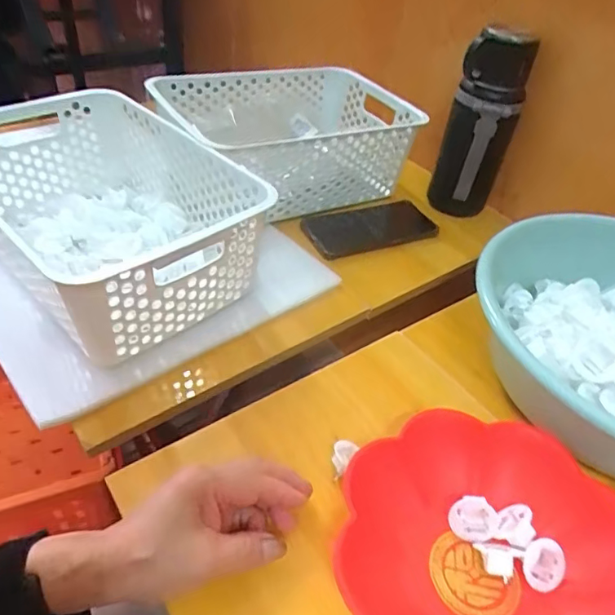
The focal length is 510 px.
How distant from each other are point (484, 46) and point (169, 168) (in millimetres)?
385

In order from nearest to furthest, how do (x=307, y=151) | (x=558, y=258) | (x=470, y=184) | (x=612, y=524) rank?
1. (x=612, y=524)
2. (x=558, y=258)
3. (x=307, y=151)
4. (x=470, y=184)

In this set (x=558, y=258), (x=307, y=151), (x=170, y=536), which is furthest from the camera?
(x=307, y=151)

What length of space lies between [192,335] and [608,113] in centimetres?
56.6

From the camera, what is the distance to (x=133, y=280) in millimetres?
379

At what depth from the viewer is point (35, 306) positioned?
466 millimetres

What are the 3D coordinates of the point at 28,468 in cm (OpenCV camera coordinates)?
(-48.2, 27.9, 89.1)

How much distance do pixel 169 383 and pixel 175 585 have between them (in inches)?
7.75

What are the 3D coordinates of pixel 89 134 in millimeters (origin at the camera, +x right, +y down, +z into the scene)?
(-251, -199, 592)

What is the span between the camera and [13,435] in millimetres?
895

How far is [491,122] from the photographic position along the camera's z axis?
0.61 m

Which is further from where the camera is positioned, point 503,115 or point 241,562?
point 503,115

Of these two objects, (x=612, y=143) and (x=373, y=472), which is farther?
(x=612, y=143)

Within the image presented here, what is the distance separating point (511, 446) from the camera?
1.278ft

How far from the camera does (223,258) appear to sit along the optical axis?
451 mm

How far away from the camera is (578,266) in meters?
0.50

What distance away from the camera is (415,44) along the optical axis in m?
0.95

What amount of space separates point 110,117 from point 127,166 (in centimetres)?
5.7

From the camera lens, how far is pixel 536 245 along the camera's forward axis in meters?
0.49

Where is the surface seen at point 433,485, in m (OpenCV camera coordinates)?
(0.094, 0.133, 0.385)

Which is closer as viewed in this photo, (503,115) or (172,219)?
(172,219)

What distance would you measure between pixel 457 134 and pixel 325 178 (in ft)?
0.60

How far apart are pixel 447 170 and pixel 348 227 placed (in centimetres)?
15.4
